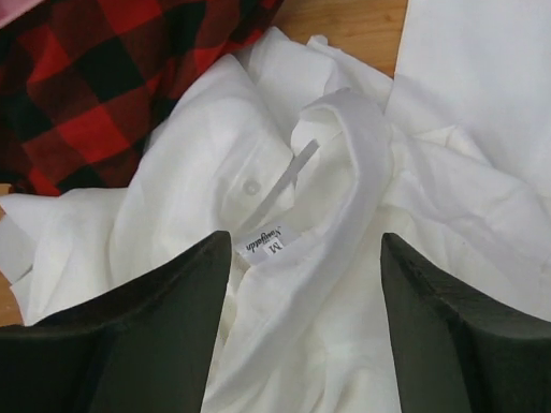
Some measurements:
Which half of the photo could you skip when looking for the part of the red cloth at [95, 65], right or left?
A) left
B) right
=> B) right
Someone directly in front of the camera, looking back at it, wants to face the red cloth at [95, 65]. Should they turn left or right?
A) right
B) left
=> A) right
